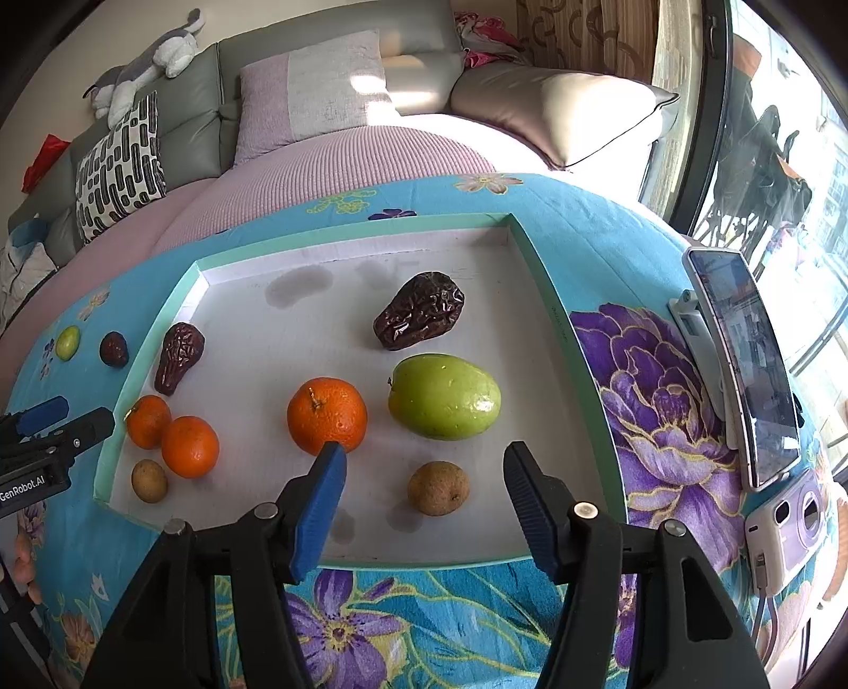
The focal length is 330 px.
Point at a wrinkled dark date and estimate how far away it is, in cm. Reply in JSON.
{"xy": [420, 317], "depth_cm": 18.0}
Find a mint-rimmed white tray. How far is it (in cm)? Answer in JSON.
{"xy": [349, 229], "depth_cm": 23.9}
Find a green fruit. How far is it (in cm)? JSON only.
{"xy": [443, 396], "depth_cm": 13.3}
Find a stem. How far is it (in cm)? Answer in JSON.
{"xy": [317, 405], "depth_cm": 13.9}
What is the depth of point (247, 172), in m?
0.495
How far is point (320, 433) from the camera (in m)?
0.135
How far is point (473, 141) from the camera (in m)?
0.442
